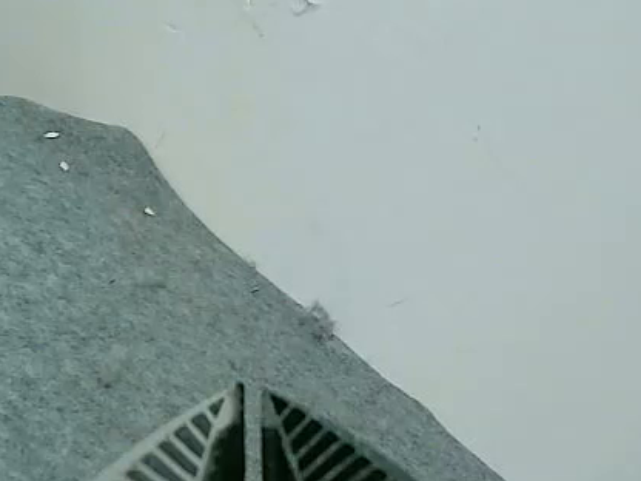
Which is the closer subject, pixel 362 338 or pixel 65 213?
pixel 65 213

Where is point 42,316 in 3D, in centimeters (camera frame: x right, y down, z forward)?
(-13.8, 3.8, 34.4)

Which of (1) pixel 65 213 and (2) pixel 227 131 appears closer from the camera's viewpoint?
(1) pixel 65 213

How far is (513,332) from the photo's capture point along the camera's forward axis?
1.759ft

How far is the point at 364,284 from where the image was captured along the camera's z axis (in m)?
0.588

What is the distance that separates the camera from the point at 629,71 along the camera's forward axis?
1.586 feet

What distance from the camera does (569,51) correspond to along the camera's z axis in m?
0.500

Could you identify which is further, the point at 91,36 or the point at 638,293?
the point at 91,36

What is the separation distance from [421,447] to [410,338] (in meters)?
0.105

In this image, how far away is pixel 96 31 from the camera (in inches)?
26.52

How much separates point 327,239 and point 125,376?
0.921 ft

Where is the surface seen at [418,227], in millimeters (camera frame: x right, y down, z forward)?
(79, -10, 560)

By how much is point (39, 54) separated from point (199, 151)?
0.203 m

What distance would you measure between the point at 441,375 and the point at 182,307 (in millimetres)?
237

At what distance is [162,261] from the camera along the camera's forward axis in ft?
1.537

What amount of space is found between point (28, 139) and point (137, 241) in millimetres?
98

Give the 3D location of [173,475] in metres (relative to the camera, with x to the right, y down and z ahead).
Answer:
(-0.022, 0.035, 0.101)

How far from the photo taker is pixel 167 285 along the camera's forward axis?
0.446 meters

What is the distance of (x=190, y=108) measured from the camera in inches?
25.32

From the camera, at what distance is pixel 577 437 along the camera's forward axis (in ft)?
1.722
